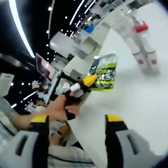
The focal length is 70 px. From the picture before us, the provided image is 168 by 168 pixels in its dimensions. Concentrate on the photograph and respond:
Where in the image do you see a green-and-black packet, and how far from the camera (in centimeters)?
(104,74), 21.3 centimeters

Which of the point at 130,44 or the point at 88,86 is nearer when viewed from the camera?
the point at 130,44

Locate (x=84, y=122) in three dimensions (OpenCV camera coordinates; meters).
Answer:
(0.005, 0.168, 0.291)

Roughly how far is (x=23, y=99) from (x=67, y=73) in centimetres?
483.5

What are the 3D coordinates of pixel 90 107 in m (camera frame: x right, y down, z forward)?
(0.029, 0.107, 0.321)

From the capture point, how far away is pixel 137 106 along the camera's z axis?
0.150 metres

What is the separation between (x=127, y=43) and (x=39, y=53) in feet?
16.331

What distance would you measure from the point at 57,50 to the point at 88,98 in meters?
4.691

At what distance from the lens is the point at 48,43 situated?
3930 mm

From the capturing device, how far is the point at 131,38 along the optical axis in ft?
0.390

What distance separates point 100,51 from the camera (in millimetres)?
570

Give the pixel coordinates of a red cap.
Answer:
(141,27)

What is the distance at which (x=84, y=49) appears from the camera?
3309 millimetres

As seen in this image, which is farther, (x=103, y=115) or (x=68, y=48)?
(x=68, y=48)

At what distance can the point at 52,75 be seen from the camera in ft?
1.970

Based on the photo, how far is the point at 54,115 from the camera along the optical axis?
0.231 meters

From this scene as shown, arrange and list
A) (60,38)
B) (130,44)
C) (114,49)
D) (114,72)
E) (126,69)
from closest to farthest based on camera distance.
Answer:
(130,44), (114,72), (126,69), (114,49), (60,38)

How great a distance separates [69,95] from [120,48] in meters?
0.361

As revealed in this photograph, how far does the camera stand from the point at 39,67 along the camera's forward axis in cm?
60.7
